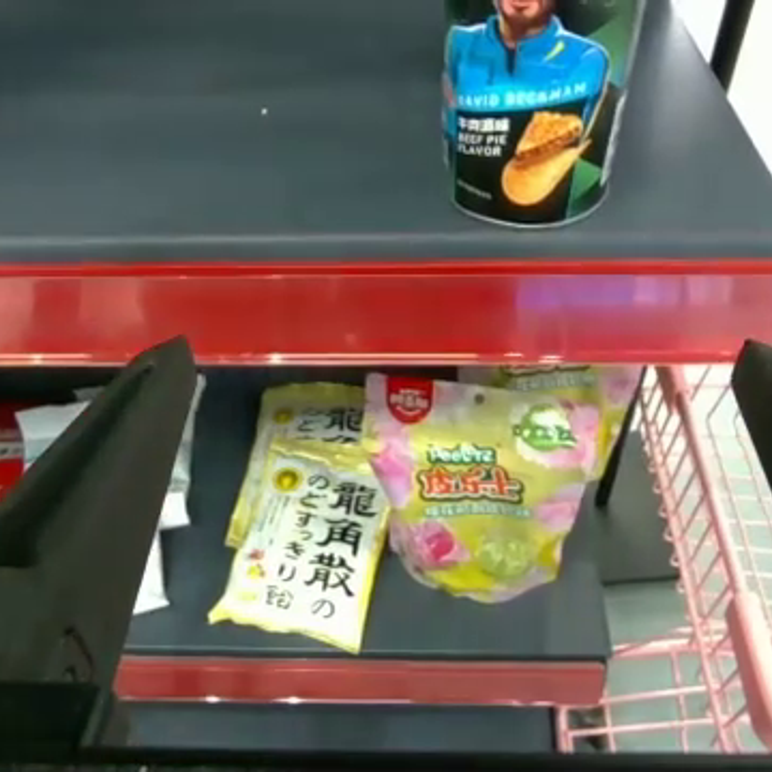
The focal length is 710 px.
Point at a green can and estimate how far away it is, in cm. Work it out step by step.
Position in the image: (539, 108)
Edge pixels: (442, 113), (618, 113)
Apparent size = 618 - 442 = 176 px
Actual size ≈ 6.0 cm
Distance = focal length × actual size / apparent size = 710 × 6.0 / 176 = 24.2 cm
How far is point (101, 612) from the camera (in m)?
0.090
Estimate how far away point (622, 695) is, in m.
1.001
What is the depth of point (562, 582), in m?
0.614
